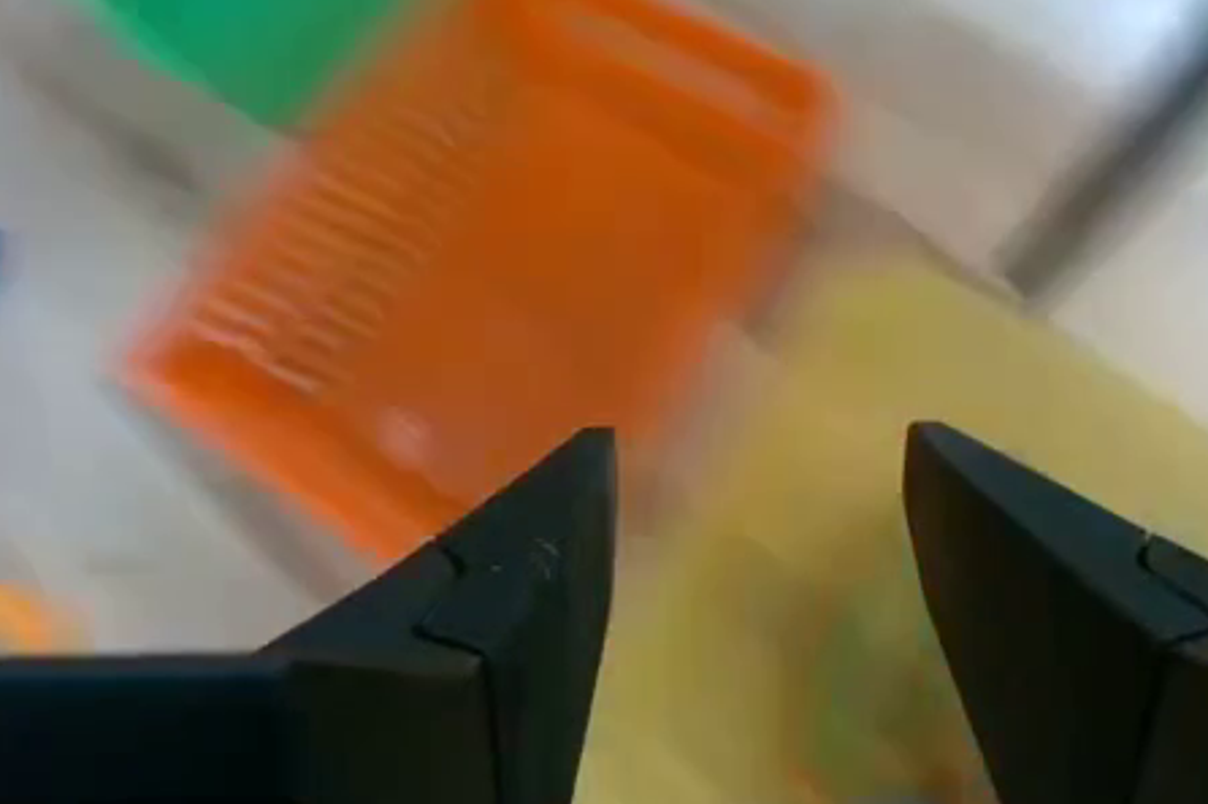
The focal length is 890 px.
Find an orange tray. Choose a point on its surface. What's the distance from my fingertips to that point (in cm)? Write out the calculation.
Where the fingertips would meet: at (782, 478), depth: about 10.9 cm
Orange tray: at (475, 277), depth: about 26.5 cm
Ahead = object depth - fingertip depth = 26.5 - 10.9 = 15.6 cm
Right of the fingertips: about -7.7 cm
Down from the fingertips: about -3.4 cm
Total distance = sqrt(ahead^2 + right^2 + down^2) = sqrt(15.6^2 + (-7.7)^2 + (-3.4)^2) = 17.7 cm
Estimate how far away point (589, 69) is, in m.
0.264
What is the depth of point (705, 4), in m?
0.300
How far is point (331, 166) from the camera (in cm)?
22.8
